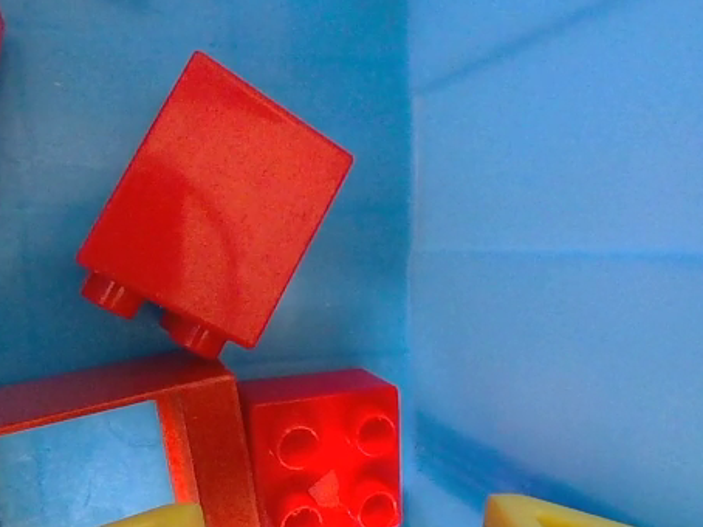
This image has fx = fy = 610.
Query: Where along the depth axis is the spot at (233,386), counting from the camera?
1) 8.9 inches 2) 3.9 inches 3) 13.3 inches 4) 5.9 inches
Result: 2)
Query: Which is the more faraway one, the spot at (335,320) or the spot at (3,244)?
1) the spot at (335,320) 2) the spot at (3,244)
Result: 1)
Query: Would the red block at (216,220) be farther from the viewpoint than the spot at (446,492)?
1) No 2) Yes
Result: 1)
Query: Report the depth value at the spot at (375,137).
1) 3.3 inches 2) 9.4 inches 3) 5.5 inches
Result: 3)
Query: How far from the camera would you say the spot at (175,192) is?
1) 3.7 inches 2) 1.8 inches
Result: 1)
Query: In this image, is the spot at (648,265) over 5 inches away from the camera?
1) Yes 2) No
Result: 2)
